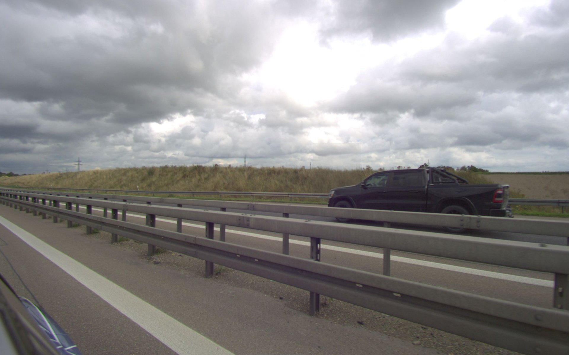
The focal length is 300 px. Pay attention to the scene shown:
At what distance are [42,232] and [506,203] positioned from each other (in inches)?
528

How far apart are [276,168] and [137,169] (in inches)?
1692

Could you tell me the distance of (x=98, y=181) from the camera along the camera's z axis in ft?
256

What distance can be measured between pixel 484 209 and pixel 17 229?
47.6 ft

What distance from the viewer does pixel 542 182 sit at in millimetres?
7393

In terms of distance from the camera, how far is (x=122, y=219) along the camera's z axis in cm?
1257

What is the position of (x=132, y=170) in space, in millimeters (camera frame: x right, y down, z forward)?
(-37124, -1562, 74481)

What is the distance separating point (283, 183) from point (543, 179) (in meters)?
33.6

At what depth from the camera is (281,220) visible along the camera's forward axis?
1176 cm

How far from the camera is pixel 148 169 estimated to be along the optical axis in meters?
68.4

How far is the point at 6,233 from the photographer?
29.1 feet

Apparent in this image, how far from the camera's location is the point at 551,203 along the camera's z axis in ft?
23.4

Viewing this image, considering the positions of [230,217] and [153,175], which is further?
[153,175]

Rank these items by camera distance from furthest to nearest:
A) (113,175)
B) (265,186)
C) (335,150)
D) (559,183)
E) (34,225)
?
(113,175), (265,186), (335,150), (34,225), (559,183)

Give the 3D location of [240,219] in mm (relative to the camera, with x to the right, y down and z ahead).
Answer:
(-1685, 1759, 12595)

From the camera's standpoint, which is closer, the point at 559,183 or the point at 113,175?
the point at 559,183

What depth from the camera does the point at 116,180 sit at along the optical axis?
70.5m

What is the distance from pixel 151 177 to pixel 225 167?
69.4ft

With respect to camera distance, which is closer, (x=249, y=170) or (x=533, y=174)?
(x=533, y=174)

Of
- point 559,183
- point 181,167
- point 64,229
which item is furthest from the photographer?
point 181,167

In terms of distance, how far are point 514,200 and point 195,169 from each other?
52.7m

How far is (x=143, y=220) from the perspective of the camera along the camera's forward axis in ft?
39.5

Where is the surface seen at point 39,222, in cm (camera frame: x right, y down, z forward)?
(-975, 180, 1200)
